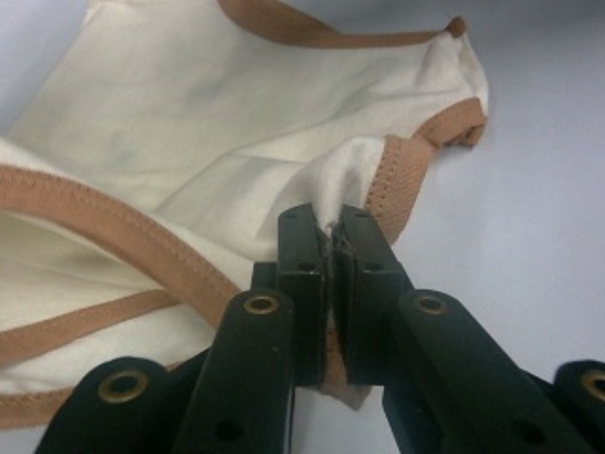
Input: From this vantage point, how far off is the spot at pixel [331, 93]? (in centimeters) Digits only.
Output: 19.9
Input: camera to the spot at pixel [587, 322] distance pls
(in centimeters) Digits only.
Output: 13.5
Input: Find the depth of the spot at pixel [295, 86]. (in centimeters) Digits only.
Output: 20.4
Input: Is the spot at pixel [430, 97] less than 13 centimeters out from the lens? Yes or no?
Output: no
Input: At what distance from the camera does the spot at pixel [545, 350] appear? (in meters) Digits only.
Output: 0.133
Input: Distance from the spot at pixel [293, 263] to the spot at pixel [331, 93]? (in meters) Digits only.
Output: 0.137
